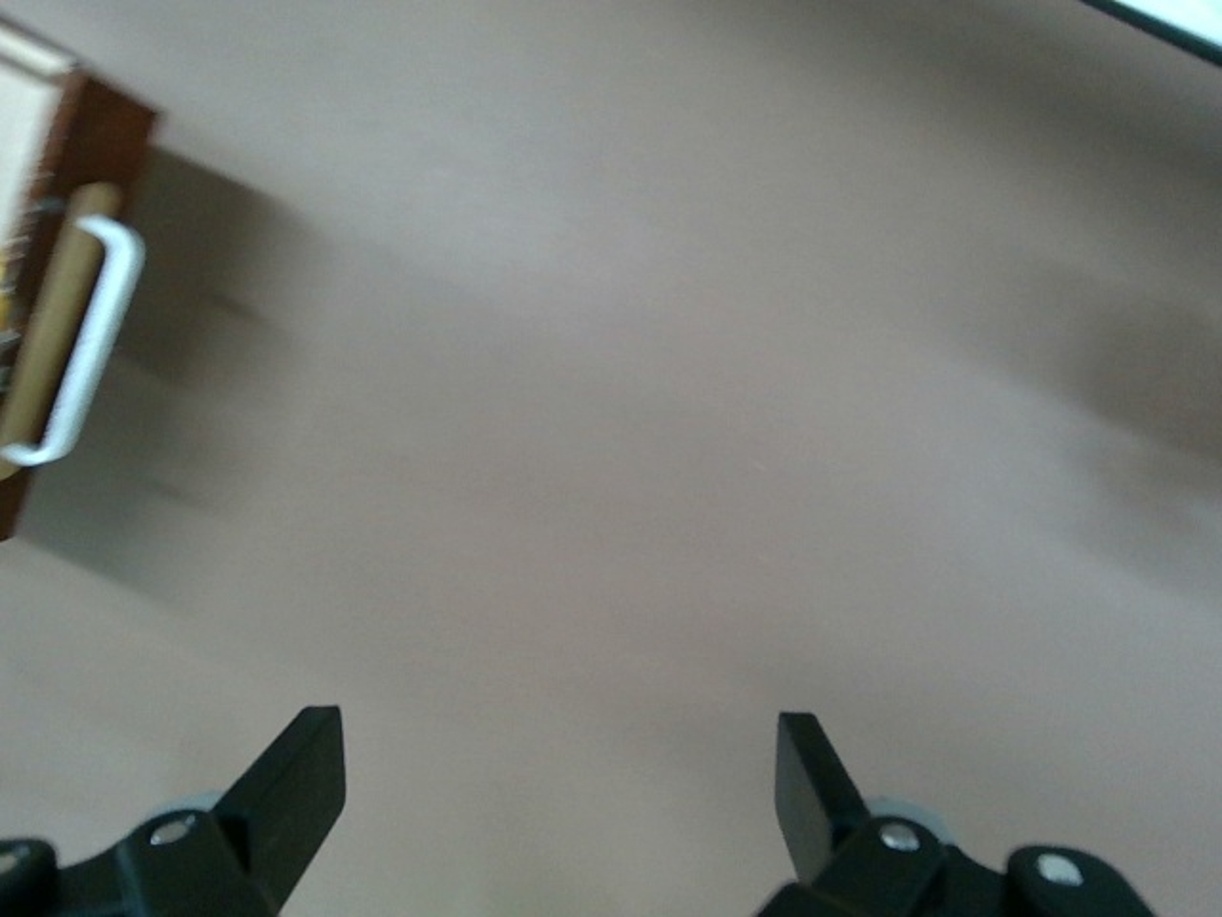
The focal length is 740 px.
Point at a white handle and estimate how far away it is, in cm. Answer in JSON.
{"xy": [125, 249], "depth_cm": 46.2}
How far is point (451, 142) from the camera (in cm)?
58.7
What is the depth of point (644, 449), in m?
0.604
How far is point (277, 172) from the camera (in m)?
0.598
